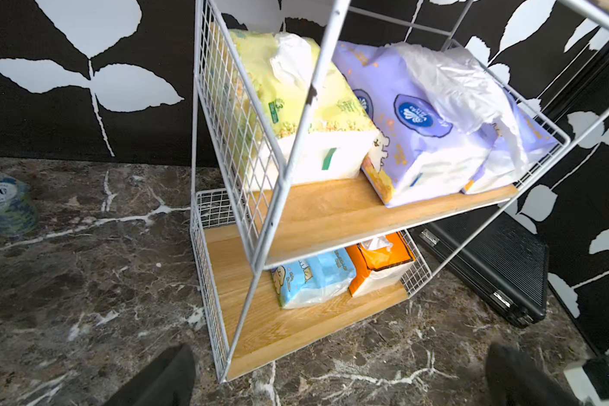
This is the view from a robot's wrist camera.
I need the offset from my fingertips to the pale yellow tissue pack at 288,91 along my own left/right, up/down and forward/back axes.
left: 1.4 inches, up: 2.4 inches, forward: 5.1 inches
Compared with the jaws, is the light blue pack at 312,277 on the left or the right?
left
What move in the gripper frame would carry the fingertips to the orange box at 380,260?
right: 2.0 inches, down: 7.0 inches, forward: 10.6 inches
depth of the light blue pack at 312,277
about 14.9 inches
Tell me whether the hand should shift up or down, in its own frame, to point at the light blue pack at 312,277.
down
